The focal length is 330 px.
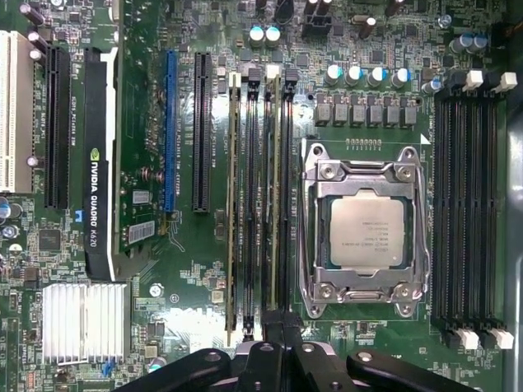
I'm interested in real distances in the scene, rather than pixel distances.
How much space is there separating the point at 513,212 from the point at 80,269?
0.26 m

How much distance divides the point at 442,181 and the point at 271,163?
10.3cm

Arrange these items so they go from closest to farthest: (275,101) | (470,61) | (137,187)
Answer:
(137,187)
(275,101)
(470,61)

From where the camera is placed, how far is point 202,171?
186 mm

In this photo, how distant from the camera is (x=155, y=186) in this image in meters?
0.16

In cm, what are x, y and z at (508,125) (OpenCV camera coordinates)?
(15.4, -4.4, 20.2)

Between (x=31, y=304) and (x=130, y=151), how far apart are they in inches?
4.96

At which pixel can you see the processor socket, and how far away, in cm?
(366,233), 18.8 cm

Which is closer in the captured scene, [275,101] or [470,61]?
[275,101]

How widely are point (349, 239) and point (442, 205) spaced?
2.40 inches

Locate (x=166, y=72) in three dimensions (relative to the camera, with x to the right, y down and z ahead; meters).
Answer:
(-0.052, -0.068, 0.180)

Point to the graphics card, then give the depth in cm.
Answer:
[99,163], 12.0 cm

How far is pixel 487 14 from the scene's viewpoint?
0.20m

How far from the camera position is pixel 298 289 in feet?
0.63

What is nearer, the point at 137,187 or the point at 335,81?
the point at 137,187

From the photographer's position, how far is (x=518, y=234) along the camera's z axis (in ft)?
0.64

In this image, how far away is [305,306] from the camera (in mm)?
192

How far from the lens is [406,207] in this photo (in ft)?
0.64

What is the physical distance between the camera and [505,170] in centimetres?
20.1
